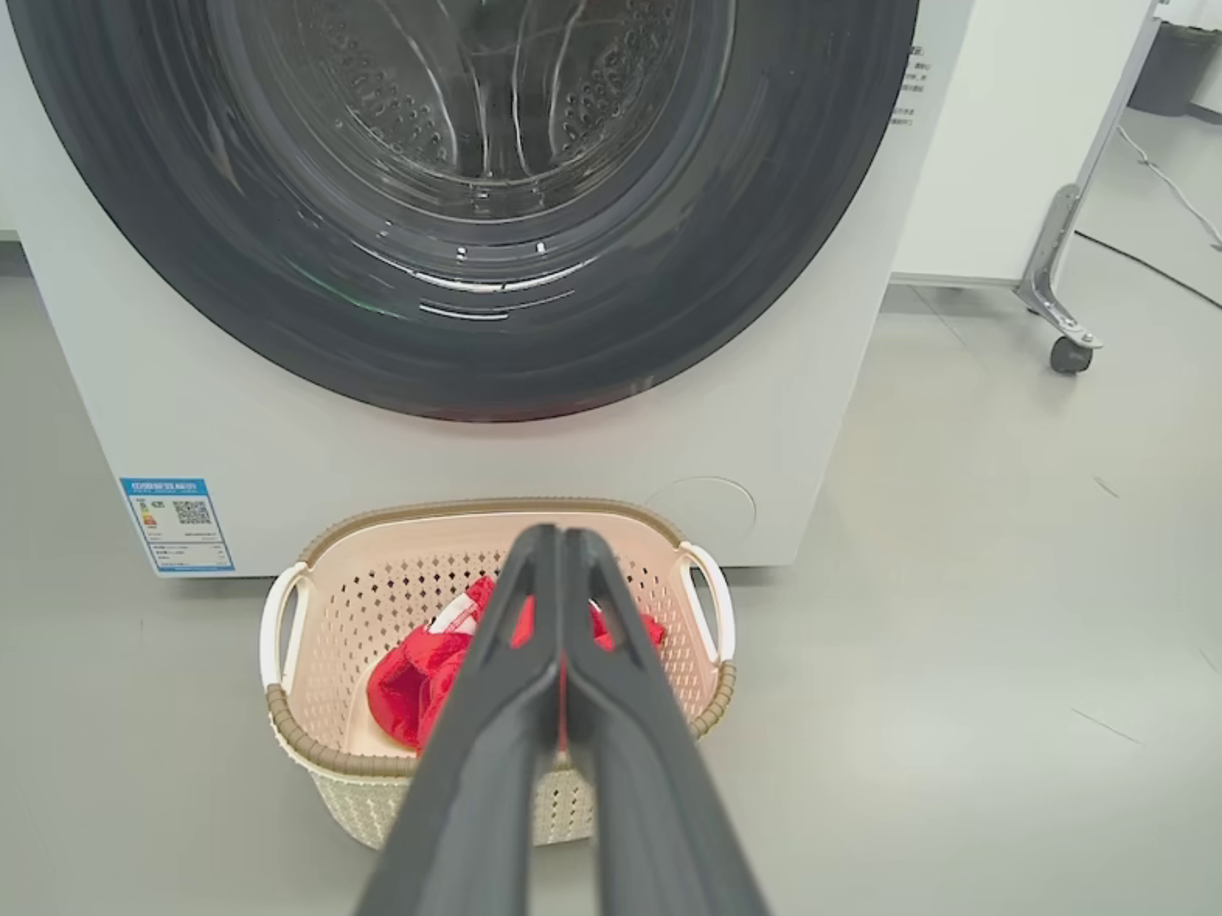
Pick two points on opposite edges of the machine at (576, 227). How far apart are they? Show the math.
Real size ≈ 56.8 cm
Endpoints: (19, 227), (901, 227)
Apparent size = 901 - 19 = 882 px
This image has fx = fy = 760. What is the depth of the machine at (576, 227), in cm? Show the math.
Distance = focal length · real size / apparent size = 760 · 56.8 / 882 = 48.9 cm
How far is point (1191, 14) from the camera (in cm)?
254.0
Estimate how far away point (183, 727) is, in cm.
57.1
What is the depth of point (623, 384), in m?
0.513
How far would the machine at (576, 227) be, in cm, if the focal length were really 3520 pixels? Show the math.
Distance = focal length · real size / apparent size = 3520 · 56.8 / 882 = 226.7 cm
